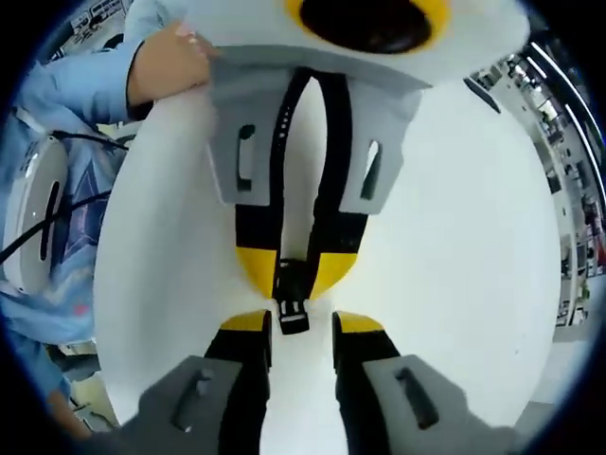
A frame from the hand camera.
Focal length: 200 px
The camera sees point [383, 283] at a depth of 13.7 cm.
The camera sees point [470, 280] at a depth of 14.5 cm.
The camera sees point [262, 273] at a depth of 9.9 cm.
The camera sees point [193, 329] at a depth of 11.6 cm.
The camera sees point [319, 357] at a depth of 12.0 cm.
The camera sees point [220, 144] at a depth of 6.4 cm.
